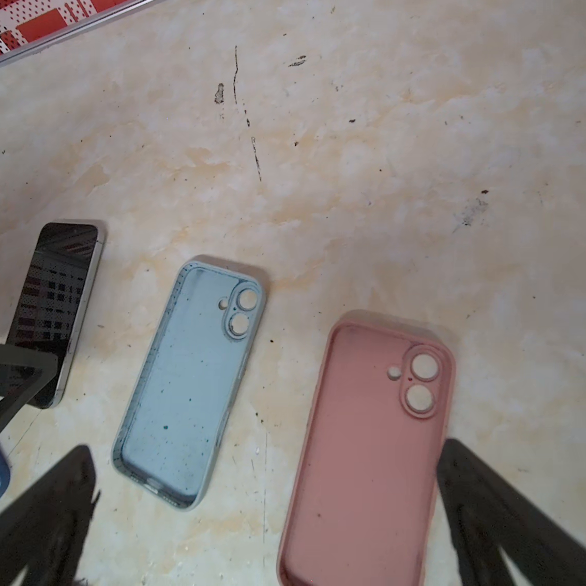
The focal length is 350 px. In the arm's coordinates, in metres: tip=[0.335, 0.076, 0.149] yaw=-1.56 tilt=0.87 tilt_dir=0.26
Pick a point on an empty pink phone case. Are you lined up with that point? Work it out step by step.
Empty pink phone case: at (365, 449)
Going straight down, the gripper lands at: (318, 437)
Offset right in the image ≈ 0.027 m
Offset up in the image ≈ -0.006 m
Image right, in the arm's axes = (cos(yaw), sin(yaw)) = (cos(-1.56), sin(-1.56)) = (0.011, -1.000)
Image up, in the arm's axes = (-sin(yaw), cos(yaw)) = (1.000, 0.011)
Move = offset right × image right + offset up × image up = 0.027 × (0.011, -1.000) + (-0.006) × (1.000, 0.011) = (-0.006, -0.027) m
Target = tip + move = (0.335, 0.076) + (-0.006, -0.027) = (0.329, 0.049) m
Distance to move = √((-0.006)² + (-0.027)²) = 0.028 m
Lined up (within 0.02 m)? 0.028 ≥ 0.02, so no
